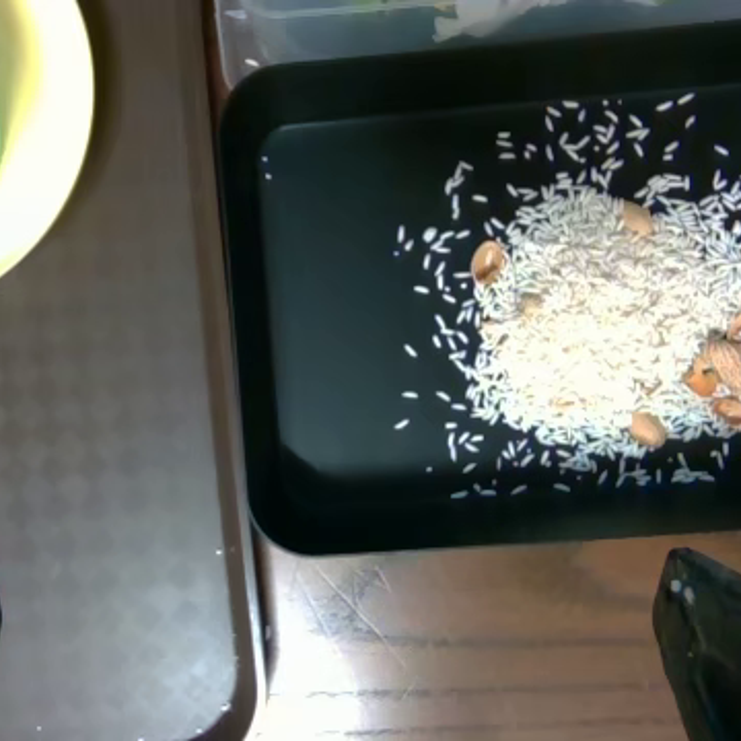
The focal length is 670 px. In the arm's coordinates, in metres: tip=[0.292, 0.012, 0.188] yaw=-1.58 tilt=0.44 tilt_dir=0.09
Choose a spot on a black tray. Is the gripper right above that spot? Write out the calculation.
Black tray: pixel (348, 132)
Where the gripper would land: (336, 452)
Gap right in the image ~ 0.006 m
Gap up in the image ~ 0.138 m
Image right, in the arm's axes = (cos(yaw), sin(yaw)) = (cos(-1.58), sin(-1.58)) = (-0.009, -1.000)
Image up, in the arm's axes = (-sin(yaw), cos(yaw)) = (1.000, -0.009)
Move = gap right * image right + gap up * image up = 0.006 * (-0.009, -1.000) + 0.138 * (1.000, -0.009) = (0.138, -0.007) m
New position = tip + move = (0.292, 0.012) + (0.138, -0.007) = (0.430, 0.005) m
Distance to move = sqrt(0.138**2 + (-0.007)**2) = 0.138 m
Lined up (within 0.02 m)? 0.138 >= 0.02, so no
